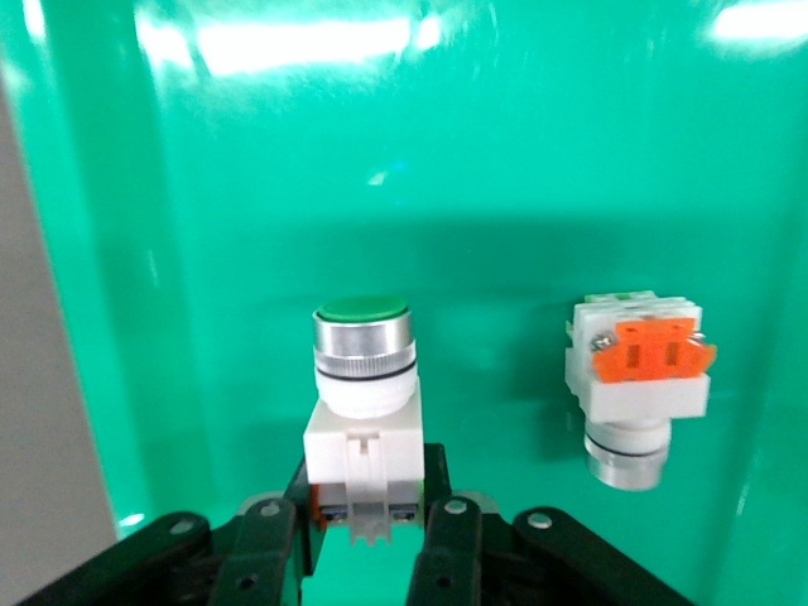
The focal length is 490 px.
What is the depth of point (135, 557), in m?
0.099
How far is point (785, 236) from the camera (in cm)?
16.5
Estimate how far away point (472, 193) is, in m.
0.163
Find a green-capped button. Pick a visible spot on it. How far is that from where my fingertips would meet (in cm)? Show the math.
Where the fingertips would meet: at (377, 493), depth ~ 16.4 cm
Green-capped button: at (351, 309), depth ~ 13.1 cm
Ahead = object depth - fingertip depth = 13.1 - 16.4 = -3.3 cm
Right of the fingertips ~ -0.5 cm
Down from the fingertips ~ -6.2 cm
Straight-line distance = sqrt(ahead**2 + right**2 + down**2) = sqrt((-3.3)**2 + (-0.5)**2 + (-6.2)**2) = 7.0 cm
